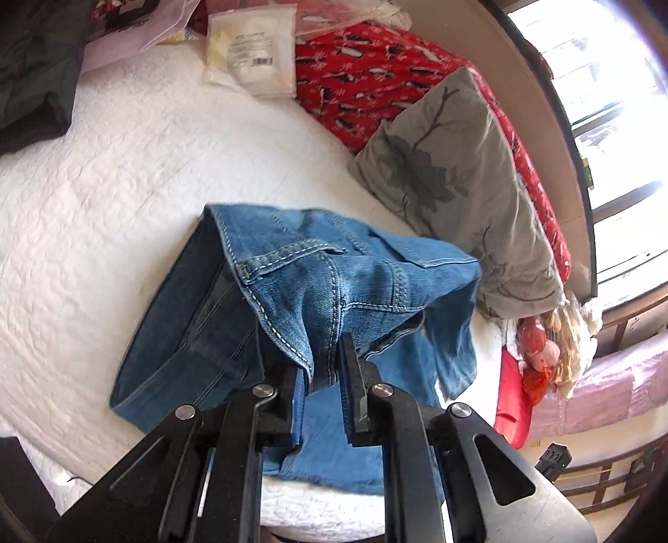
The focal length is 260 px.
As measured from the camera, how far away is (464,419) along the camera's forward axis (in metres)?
0.060

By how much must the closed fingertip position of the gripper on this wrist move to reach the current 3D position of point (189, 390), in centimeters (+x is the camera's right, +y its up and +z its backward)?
(-10.0, -5.1, -2.9)

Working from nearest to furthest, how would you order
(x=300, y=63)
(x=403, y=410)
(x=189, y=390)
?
(x=403, y=410), (x=189, y=390), (x=300, y=63)

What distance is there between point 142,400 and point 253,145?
306 mm

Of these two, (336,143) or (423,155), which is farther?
(336,143)

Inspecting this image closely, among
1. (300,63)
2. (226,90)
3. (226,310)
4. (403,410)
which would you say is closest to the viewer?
(403,410)

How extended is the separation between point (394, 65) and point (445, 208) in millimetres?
278

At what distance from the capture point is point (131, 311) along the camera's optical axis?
15.8 centimetres

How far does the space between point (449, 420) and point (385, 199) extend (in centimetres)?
41.4

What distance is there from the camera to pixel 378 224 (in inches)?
15.99

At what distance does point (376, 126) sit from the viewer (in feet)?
1.387

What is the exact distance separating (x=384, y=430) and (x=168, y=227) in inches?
8.90

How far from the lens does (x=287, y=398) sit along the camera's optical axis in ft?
0.254

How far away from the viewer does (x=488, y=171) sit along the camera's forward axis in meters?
0.323

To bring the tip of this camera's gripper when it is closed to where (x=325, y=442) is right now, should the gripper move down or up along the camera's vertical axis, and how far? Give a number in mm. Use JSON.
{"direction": "down", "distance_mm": 133}

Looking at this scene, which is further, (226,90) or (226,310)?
(226,90)

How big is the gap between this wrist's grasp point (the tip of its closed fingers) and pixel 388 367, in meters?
0.185

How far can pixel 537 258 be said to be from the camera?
0.419 metres

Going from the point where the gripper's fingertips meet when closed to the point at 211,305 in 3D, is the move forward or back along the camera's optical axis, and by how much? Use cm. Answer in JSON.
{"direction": "forward", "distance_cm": 6.1}

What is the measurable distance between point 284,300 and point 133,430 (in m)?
0.175

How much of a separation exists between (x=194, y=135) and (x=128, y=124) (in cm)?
8.7

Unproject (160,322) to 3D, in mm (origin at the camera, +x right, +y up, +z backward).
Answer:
(-127, -37, -169)

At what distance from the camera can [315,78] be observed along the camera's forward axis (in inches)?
14.68

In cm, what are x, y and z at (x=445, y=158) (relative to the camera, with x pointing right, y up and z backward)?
(19.0, 18.1, -33.7)

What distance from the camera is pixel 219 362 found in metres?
0.181

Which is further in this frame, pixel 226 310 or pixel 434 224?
pixel 434 224

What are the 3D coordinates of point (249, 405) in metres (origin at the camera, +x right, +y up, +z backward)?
(-0.023, -0.040, -0.069)
